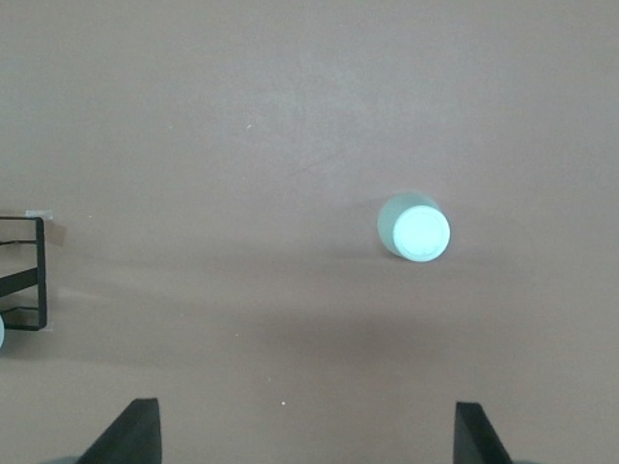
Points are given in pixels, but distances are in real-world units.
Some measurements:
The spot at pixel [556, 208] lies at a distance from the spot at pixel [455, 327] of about 181 mm.
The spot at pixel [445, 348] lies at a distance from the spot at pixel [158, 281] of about 346 mm.
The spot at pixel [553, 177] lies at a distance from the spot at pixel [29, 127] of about 597 mm.
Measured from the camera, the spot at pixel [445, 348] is 584 mm away.
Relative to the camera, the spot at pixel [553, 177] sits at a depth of 552 mm.
